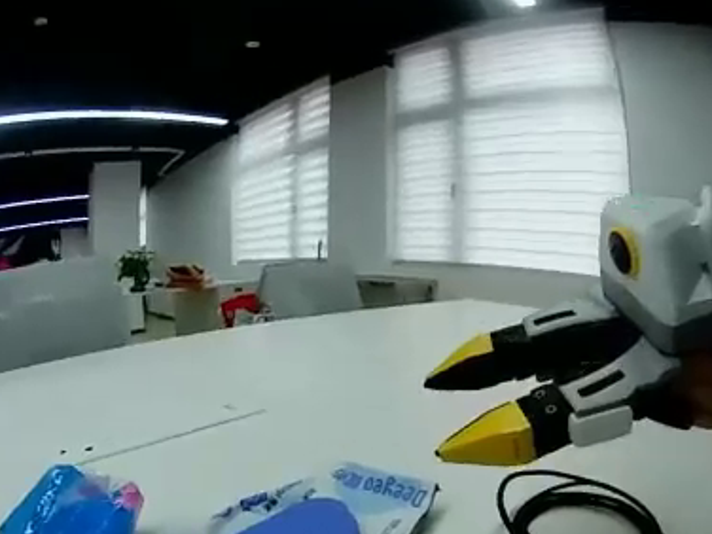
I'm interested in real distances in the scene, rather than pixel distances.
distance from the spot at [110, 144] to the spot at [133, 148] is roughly 0.35 m
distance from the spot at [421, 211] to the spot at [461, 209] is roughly 0.30 m
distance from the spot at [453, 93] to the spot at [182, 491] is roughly 2.75 m
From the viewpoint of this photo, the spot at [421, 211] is 2.71 m away.
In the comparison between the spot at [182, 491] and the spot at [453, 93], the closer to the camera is the spot at [182, 491].
